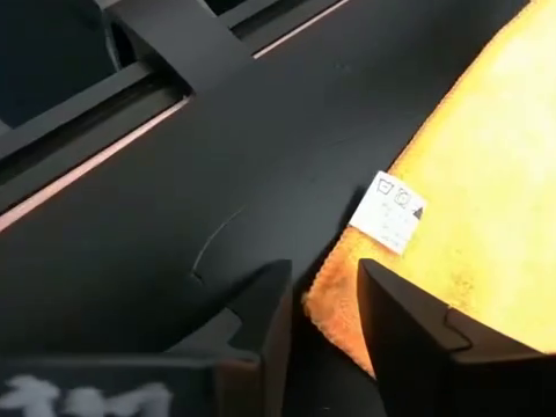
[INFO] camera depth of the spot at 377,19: 14.9 cm
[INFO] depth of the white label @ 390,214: 12.1 cm
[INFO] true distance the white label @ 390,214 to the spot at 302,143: 3.8 cm
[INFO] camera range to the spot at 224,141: 12.1 cm
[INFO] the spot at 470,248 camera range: 13.1 cm
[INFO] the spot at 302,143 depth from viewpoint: 12.8 cm
